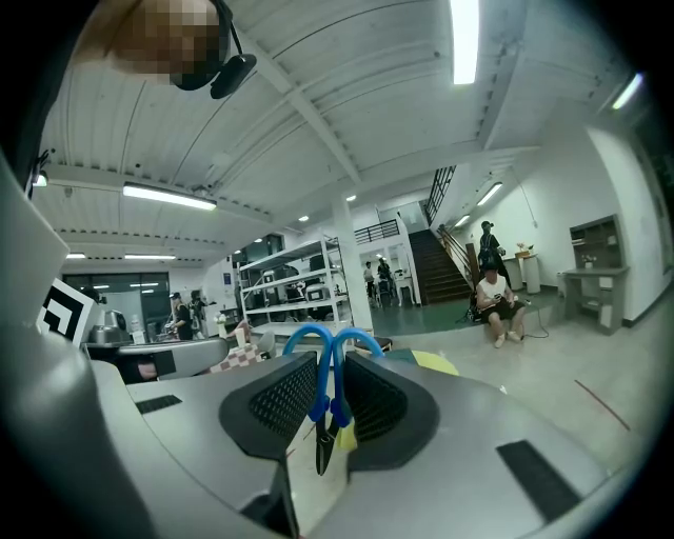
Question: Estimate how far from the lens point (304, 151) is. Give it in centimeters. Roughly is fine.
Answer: 162cm, roughly.

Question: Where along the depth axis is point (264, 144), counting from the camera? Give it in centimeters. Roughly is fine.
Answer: Roughly 136cm from the viewpoint.

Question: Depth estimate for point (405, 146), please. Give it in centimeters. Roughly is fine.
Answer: Roughly 171cm from the viewpoint.

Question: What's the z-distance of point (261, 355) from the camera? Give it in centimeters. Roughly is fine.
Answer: Looks like 146cm.

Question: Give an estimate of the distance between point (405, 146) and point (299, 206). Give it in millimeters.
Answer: roughly 1925mm

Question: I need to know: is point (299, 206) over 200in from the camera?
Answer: no

